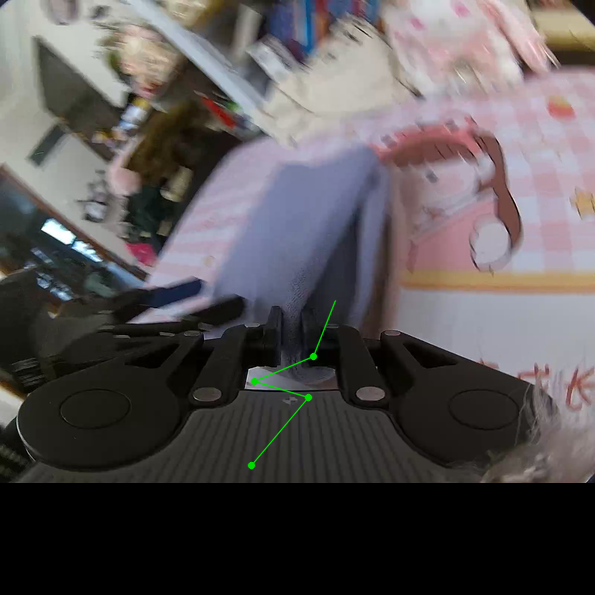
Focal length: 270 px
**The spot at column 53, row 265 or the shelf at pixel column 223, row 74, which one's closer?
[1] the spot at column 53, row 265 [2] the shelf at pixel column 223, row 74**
2

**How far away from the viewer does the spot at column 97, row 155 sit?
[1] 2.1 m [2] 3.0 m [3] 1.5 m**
1

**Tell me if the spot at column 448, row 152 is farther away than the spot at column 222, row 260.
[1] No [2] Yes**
1

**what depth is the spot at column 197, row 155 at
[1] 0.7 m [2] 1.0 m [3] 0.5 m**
1

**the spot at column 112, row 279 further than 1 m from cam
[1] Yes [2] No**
1

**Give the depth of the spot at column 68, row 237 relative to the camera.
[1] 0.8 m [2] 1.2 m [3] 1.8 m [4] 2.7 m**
4

